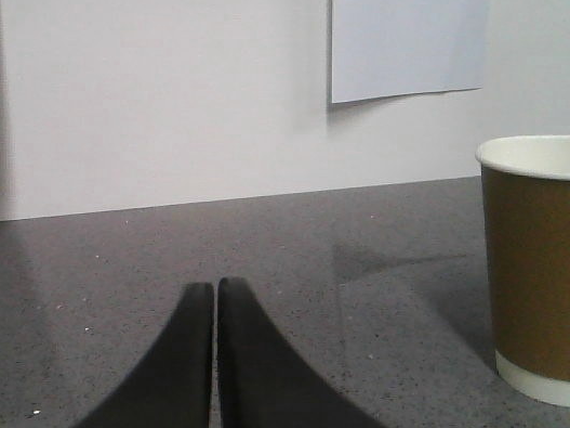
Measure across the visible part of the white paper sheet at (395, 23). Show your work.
Actual span ≈ 17.9 cm
Opposite edges: (332, 23), (486, 23)
Apparent span = 486 - 332 = 154 px
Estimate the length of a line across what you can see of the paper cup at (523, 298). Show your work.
Actual span ≈ 14.5 cm
Opposite edges: (523, 137), (523, 392)
Apparent span = 392 - 137 = 255 px
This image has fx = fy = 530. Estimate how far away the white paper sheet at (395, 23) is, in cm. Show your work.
Distance = focal length * actual span / apparent span = 530 * 17.9 / 154 = 61.6 cm
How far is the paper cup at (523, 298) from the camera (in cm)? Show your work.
Distance = focal length * actual span / apparent span = 530 * 14.5 / 255 = 30.1 cm
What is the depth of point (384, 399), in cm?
29.8
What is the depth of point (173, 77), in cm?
64.9
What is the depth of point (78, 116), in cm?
65.9
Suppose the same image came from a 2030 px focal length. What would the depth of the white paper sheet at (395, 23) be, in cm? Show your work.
Distance = focal length * actual span / apparent span = 2030 * 17.9 / 154 = 236.0 cm
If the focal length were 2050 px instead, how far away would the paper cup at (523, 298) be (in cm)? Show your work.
Distance = focal length * actual span / apparent span = 2050 * 14.5 / 255 = 116.6 cm
